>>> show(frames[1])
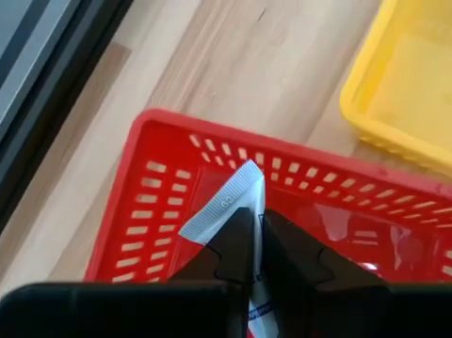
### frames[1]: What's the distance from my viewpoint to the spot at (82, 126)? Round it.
18cm

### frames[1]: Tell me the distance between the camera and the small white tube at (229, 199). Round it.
10cm

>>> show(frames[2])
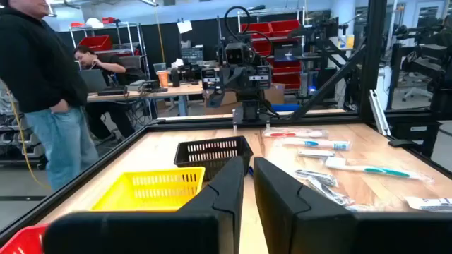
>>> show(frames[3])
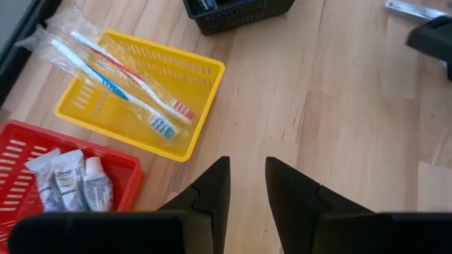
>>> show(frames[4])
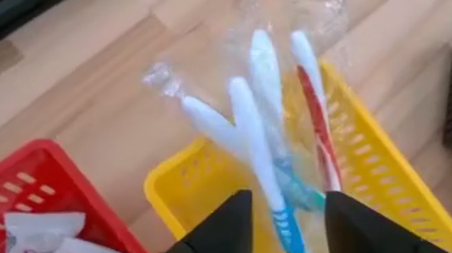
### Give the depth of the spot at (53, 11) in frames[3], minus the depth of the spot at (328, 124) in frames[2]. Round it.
-40cm

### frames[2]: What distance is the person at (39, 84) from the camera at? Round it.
118cm

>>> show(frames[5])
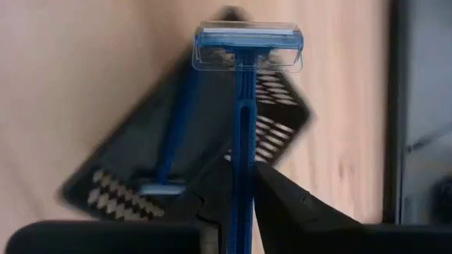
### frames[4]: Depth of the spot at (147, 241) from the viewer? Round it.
22cm

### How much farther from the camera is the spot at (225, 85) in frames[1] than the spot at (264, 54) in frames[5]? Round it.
7cm

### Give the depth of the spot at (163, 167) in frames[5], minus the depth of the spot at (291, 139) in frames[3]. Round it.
-6cm

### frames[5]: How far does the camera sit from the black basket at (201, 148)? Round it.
22cm

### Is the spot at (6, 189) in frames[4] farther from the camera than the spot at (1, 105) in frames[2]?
no

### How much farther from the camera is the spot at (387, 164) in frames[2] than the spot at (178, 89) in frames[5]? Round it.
27cm

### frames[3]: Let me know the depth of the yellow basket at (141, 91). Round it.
26cm

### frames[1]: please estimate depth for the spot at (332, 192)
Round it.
13cm

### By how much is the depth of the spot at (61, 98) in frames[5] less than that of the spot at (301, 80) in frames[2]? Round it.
330cm

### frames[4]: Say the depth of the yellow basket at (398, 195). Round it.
21cm

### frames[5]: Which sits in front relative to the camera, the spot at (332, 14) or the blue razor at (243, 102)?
the blue razor at (243, 102)

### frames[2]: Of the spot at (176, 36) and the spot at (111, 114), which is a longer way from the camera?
the spot at (176, 36)

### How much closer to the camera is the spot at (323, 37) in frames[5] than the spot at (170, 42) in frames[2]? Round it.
349cm

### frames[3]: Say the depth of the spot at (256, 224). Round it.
25cm

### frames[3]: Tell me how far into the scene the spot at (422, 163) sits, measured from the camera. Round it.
26cm

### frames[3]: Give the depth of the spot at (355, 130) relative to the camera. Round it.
28cm

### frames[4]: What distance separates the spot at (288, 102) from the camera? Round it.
20cm

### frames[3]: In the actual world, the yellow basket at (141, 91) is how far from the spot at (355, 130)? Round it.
26cm

